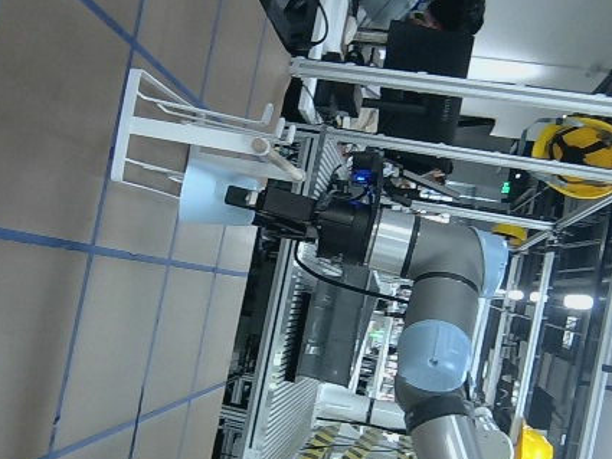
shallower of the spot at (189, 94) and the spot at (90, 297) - the spot at (90, 297)
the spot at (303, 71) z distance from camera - 147.1 centimeters
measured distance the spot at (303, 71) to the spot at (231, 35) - 32.8 centimeters
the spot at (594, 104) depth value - 138.0 centimeters
